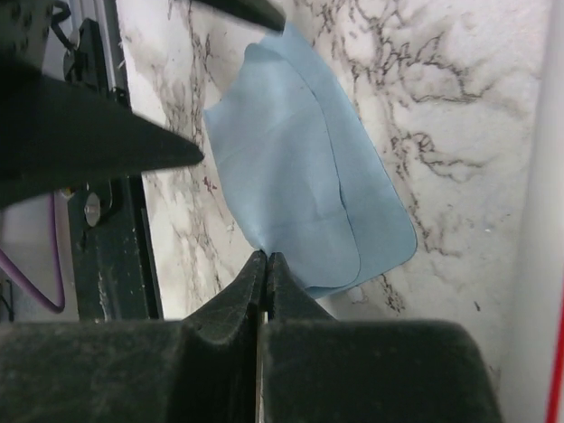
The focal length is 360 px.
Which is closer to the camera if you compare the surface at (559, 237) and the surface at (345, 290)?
surface at (559, 237)
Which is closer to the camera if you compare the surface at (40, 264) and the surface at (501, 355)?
surface at (501, 355)
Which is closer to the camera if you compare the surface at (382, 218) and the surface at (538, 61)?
surface at (538, 61)
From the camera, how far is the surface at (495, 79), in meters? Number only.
0.12
